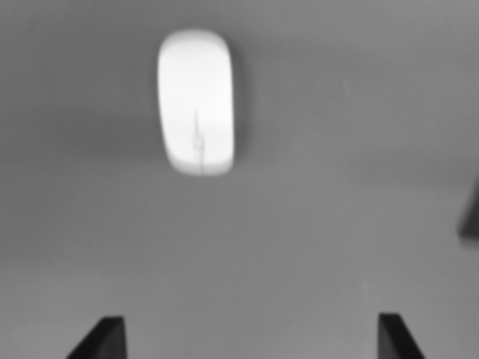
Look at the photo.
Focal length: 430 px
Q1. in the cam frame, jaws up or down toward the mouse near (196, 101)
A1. up

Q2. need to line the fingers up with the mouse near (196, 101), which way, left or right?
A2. left

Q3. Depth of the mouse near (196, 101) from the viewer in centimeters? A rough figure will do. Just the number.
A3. 33

